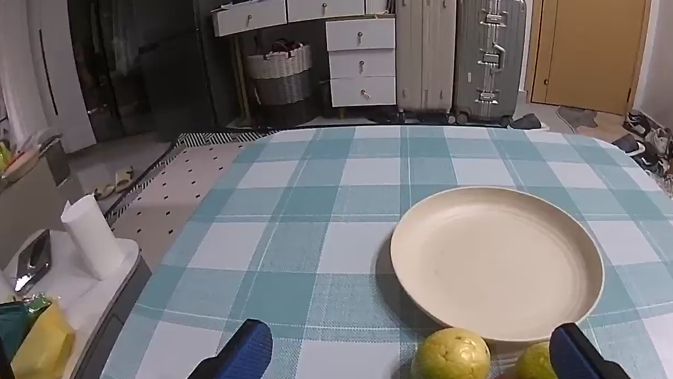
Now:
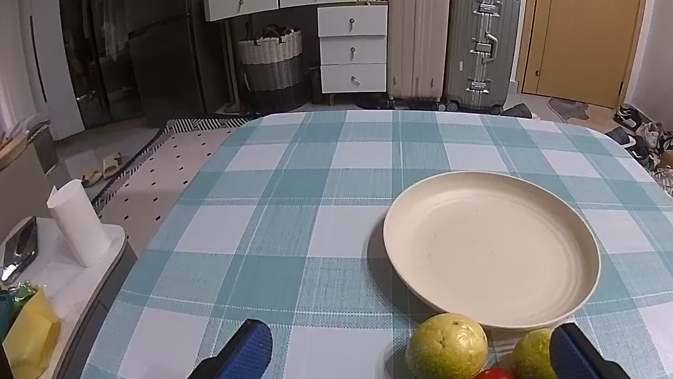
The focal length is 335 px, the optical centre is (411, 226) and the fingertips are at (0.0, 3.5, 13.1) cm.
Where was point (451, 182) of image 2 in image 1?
[457, 198]
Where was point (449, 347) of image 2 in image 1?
[451, 360]
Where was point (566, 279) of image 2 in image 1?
[570, 292]
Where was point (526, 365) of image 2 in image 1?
[528, 378]
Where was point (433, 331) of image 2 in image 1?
[437, 345]
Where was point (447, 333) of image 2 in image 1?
[450, 347]
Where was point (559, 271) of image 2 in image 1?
[563, 284]
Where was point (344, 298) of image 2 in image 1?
[353, 313]
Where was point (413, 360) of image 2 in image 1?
[417, 373]
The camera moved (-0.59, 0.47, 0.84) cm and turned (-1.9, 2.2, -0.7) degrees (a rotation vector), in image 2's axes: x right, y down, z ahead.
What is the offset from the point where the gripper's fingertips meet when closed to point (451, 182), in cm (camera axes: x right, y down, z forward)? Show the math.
Match in image 1: (457, 198)
Lens distortion: small
Corrected for the turn = (457, 198) rotated by (1.9, -2.2, 0.7) degrees = (444, 187)
Parallax in x = 444 - 451 = -7 px, too small to triangulate
Estimated depth ≈ 37.1 cm
Right of the camera = (x - centre x) · depth / focal length = (451 - 411) · 37.1 / 335 = 4.4 cm
Down from the camera = (y - centre y) · depth / focal length = (182 - 226) · 37.1 / 335 = -4.9 cm
Offset = (right, down, depth) - fingertips = (4.4, -4.9, 37.1) - (0.0, 3.5, 13.1) = (4.4, -8.4, 24.0) cm
Between the fingers? no
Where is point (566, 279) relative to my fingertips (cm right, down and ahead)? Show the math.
Match in image 1: (570, 292)
Lens distortion: too large to triangulate
Estimated depth ≈ 28.0 cm
Right of the camera ≈ 14.2 cm
Down from the camera ≈ 4.9 cm
Offset = (right, down, depth) - fingertips = (14.2, 4.9, 28.0) - (0.0, 3.5, 13.1) = (14.2, 1.4, 14.9) cm
Between the fingers? no
